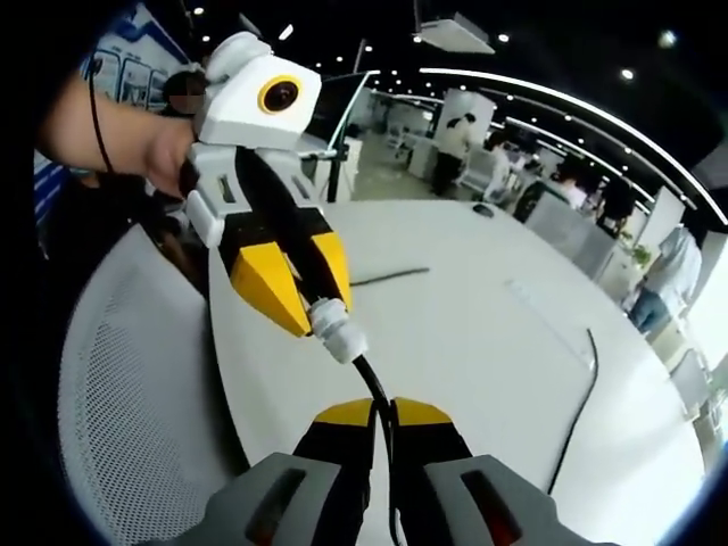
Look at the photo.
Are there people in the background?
Yes, several people are in the office behind the table.
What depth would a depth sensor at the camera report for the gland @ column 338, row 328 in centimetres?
approx. 10.3 centimetres
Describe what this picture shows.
In a busy office, a hand-held gripper with yellow-tipped jaws holds a white fitting on a black cable over a white table, while another gripper in the foreground grips the cable below it.
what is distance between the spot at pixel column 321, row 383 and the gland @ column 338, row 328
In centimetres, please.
approx. 18.8 centimetres
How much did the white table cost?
I can't tell from the photo.
